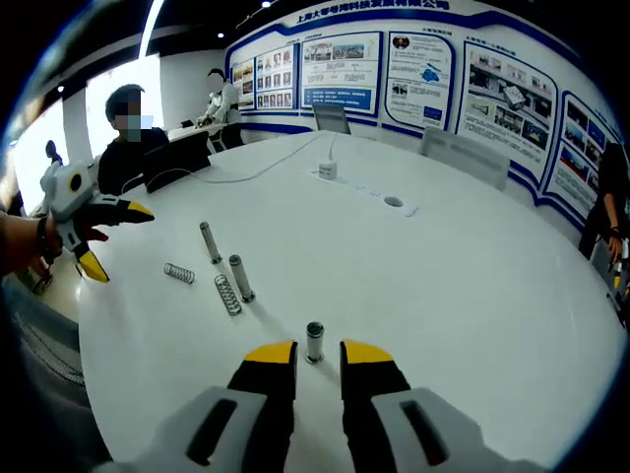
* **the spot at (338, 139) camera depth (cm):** 88.4
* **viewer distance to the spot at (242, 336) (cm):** 17.5
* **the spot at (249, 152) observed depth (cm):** 67.6
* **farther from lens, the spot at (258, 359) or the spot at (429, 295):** spot at (429, 295)
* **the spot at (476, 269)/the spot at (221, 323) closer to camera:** spot at (221, 323)
